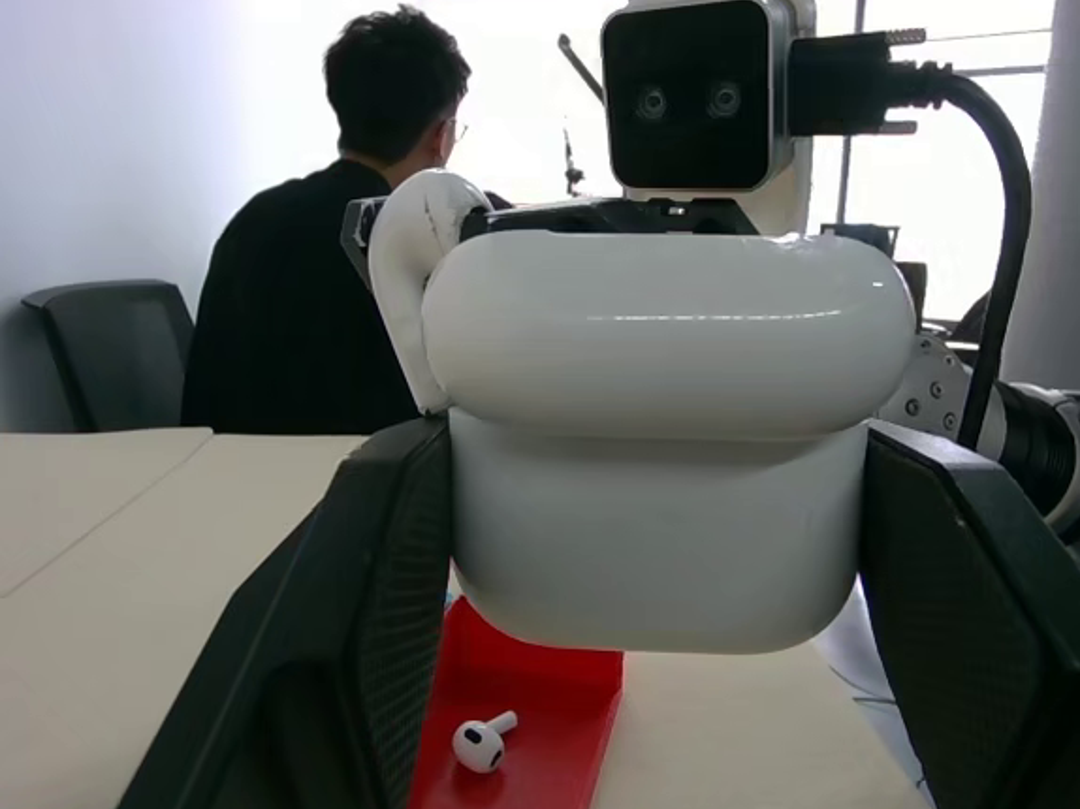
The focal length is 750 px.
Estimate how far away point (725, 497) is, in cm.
8.5
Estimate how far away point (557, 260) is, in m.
0.08
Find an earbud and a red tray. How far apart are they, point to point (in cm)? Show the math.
Earbud: at (478, 745), depth ≈ 30.7 cm
Red tray: at (557, 783), depth ≈ 30.3 cm
Gap across the image ≈ 3.6 cm
Depth gap = 30.7 − 30.3 = 0.4 cm
Total distance = √(gap across the image² + depth gap²) = √(3.6² + 0.4²) = 3.6 cm
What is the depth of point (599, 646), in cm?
9.2
